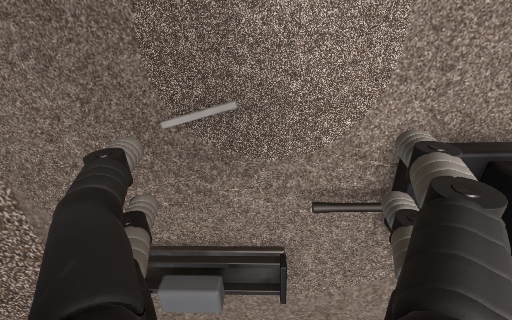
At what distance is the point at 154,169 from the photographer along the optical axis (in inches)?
18.41

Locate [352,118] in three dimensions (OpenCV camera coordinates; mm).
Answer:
(162, -70, 406)

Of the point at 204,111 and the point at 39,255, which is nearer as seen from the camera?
the point at 204,111

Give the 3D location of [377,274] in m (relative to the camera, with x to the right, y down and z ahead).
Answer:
(0.287, 0.270, 0.569)

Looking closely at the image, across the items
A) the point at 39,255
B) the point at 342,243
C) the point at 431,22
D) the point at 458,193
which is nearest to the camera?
the point at 458,193

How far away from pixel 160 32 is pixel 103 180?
350 millimetres

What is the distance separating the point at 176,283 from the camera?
0.500 m

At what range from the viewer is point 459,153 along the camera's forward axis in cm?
9.3

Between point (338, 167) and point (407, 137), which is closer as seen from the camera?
point (407, 137)

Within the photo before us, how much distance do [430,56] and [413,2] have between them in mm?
81

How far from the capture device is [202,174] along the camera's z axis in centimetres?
46.8

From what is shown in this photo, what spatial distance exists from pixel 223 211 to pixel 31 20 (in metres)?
0.440

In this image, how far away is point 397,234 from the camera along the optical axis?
110 millimetres

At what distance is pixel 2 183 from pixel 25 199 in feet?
0.222

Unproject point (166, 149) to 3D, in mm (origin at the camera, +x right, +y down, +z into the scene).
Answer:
(-166, -19, 447)

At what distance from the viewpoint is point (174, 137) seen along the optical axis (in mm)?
436

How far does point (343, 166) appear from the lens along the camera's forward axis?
1.465 feet

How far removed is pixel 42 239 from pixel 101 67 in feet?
1.502

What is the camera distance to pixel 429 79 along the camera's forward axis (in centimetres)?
37.3

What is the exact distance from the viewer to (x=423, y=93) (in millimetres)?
383

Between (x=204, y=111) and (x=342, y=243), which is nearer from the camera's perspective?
(x=204, y=111)

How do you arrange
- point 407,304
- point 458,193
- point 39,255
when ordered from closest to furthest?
point 407,304 → point 458,193 → point 39,255

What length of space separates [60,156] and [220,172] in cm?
31.0
